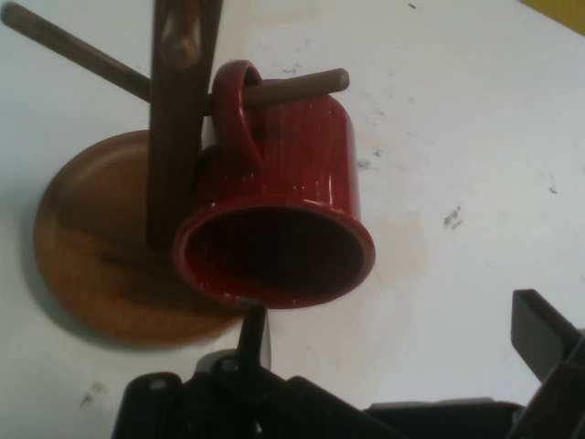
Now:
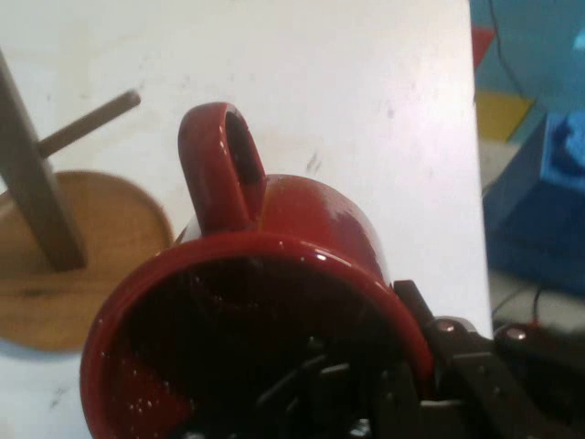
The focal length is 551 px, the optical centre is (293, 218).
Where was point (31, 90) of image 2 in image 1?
hidden
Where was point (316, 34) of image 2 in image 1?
[491, 78]
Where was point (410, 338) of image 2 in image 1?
moved
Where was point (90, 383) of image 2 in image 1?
moved
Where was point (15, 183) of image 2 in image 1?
[161, 133]
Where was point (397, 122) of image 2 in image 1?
[557, 204]
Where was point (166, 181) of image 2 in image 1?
hidden
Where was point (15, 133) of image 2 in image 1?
[193, 76]
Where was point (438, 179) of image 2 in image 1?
out of view
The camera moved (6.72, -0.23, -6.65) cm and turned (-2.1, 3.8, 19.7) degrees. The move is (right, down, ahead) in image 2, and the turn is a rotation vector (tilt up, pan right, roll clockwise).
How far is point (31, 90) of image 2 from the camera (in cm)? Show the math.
In image 1: hidden, so can't triangulate
Depth by eye ≈ 50.5 cm
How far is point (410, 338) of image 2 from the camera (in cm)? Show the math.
In image 1: it moved, so can't triangulate
Depth by eye ≈ 12.7 cm
